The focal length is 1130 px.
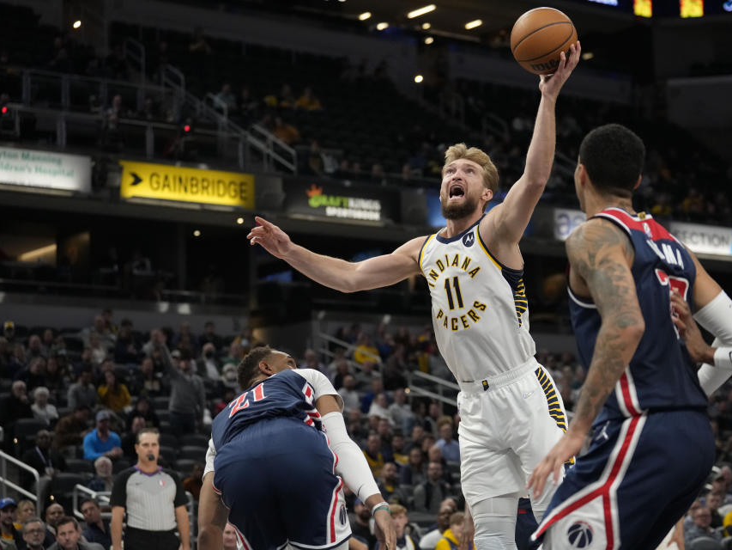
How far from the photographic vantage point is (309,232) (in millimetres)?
27445

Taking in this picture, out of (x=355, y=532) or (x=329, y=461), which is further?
(x=355, y=532)

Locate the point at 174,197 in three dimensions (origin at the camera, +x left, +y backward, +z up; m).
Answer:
(4.08, -24.09, 1.66)

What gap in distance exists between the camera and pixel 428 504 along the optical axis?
49.6 ft

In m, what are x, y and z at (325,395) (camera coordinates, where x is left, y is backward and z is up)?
(0.21, -5.98, -0.64)

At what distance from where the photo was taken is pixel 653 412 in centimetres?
418

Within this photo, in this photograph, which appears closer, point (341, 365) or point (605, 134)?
point (605, 134)

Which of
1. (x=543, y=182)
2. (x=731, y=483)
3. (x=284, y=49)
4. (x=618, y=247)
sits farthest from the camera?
(x=284, y=49)

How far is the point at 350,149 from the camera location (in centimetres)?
2851

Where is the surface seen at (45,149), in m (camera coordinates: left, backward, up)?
(6.38, -22.53, 2.51)

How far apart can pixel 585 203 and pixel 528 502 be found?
2124 millimetres

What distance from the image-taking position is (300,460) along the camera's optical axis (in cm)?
548

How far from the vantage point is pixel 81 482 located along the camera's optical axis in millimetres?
13301

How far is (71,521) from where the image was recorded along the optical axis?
1032 centimetres

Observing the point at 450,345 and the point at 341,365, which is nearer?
the point at 450,345

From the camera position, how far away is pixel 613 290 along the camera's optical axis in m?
4.11

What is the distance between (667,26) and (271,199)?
20.5 metres

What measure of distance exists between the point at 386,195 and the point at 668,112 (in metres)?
16.2

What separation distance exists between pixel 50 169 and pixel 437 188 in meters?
9.65

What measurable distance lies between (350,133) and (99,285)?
26.3 feet

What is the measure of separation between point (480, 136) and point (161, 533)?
2375 centimetres

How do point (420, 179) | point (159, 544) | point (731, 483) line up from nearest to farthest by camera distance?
point (159, 544) < point (731, 483) < point (420, 179)

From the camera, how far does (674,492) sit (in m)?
4.12
